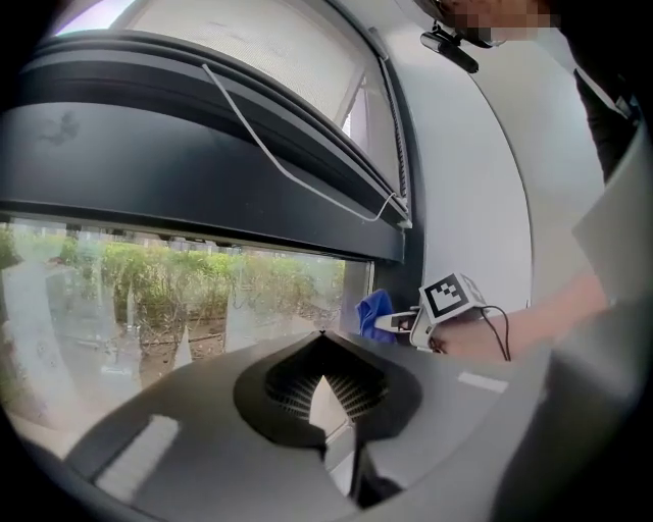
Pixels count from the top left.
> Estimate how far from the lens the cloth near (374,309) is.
Somewhere near 30.2 centimeters.
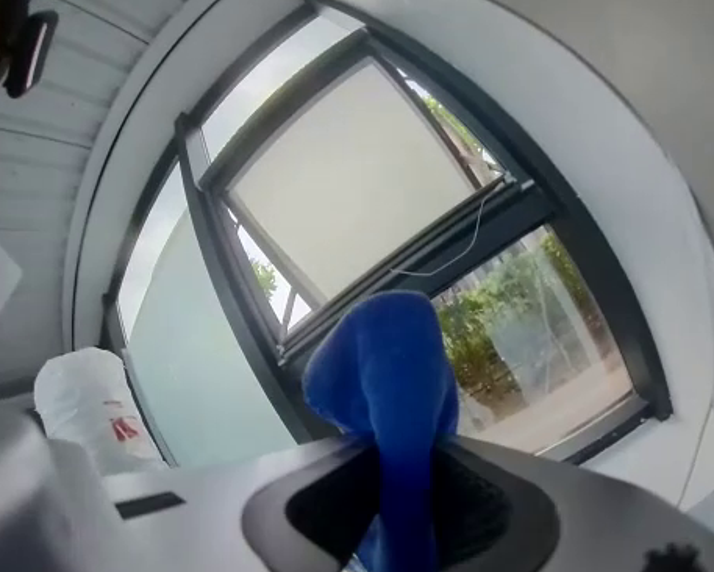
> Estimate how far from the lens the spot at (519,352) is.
Somewhere near 55.4 centimeters.
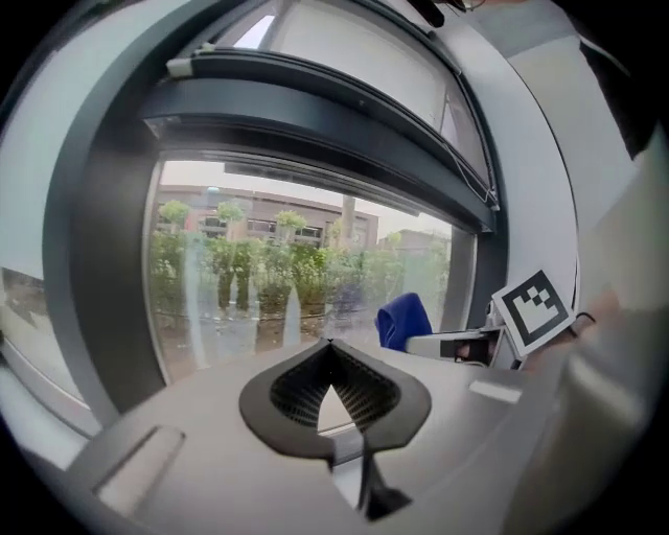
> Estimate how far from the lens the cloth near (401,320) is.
Somewhere near 18.7 centimeters.
